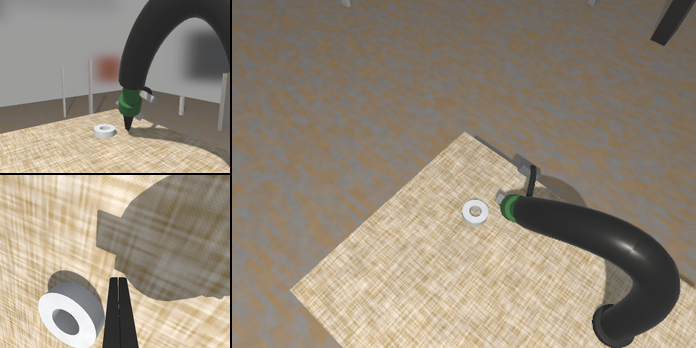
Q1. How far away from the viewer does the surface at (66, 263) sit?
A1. 0.136 m

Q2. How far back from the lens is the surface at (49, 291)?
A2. 0.134 m

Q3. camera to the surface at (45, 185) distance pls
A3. 0.112 m

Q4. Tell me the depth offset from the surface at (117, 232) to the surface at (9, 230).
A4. 0.042 m

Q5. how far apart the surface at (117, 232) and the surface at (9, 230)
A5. 0.117 m

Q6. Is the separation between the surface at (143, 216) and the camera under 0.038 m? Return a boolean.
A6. false

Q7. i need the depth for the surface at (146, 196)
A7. 0.089 m

